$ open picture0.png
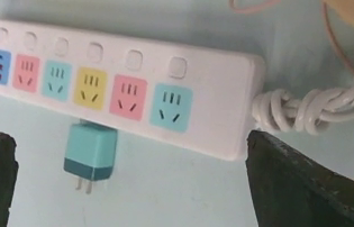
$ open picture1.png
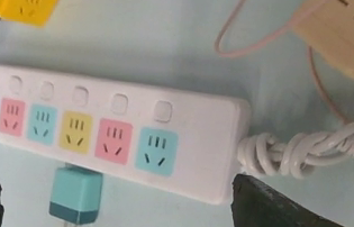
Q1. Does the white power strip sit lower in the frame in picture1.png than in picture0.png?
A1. yes

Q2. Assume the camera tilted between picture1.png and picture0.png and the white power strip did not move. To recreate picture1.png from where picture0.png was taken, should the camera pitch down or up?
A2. up

